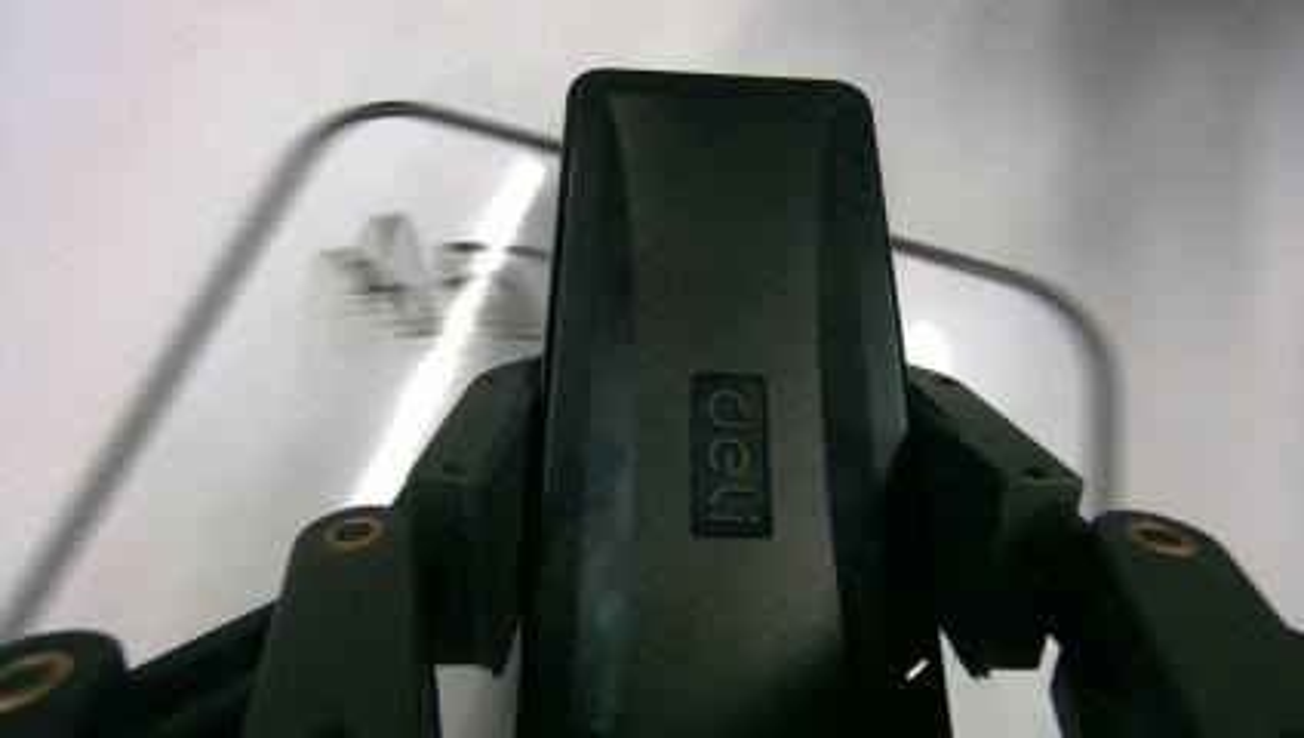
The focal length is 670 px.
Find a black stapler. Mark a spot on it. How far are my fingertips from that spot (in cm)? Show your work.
Where the fingertips would meet: pixel (709, 413), depth ≈ 11.4 cm
Black stapler: pixel (715, 428), depth ≈ 7.8 cm
Forward = object depth - fingertip depth = 7.8 - 11.4 = -3.6 cm
Right of the fingertips ≈ -0.2 cm
Down from the fingertips ≈ -0.1 cm
Straight-line distance = sqrt(forward^2 + right^2 + down^2) = sqrt((-3.6)^2 + (-0.2)^2 + (-0.1)^2) = 3.6 cm
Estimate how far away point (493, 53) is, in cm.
15.1
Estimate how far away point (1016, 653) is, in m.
0.067
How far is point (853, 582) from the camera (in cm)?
7.2
